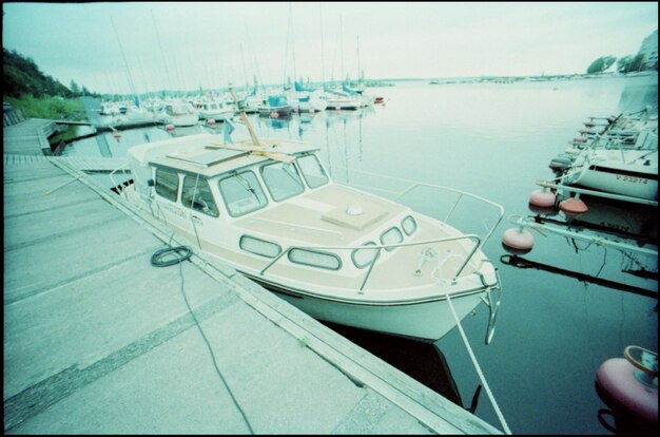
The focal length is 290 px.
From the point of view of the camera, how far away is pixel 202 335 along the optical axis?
3.46 metres

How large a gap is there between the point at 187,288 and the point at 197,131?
137 ft

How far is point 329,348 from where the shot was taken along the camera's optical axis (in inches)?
125

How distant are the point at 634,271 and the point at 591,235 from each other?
1.69 meters

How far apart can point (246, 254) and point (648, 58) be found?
742 centimetres

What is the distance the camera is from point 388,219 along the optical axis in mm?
5996

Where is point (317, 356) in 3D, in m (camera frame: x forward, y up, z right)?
(3.13, -1.49, -0.13)

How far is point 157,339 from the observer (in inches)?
135

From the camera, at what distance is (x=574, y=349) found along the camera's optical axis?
19.7ft

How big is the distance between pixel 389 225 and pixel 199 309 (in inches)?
147

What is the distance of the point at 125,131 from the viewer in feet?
138

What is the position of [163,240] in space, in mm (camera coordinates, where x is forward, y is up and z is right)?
(5766, -433, -3324)

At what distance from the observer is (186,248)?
17.0 feet

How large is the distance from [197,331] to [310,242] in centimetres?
237

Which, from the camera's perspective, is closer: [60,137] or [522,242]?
[522,242]

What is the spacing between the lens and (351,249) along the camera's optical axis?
5.15 meters

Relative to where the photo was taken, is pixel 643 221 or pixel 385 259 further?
pixel 643 221

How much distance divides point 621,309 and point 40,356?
36.8 ft

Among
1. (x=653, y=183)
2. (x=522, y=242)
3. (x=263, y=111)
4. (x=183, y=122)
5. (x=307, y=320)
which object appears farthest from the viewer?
(x=263, y=111)

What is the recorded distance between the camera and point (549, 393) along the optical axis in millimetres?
5195

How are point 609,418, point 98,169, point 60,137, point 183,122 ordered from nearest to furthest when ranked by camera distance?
point 609,418 → point 98,169 → point 60,137 → point 183,122

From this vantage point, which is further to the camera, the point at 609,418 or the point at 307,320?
the point at 609,418

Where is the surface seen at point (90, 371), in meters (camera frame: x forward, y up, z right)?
(3.09, -1.63, -2.57)
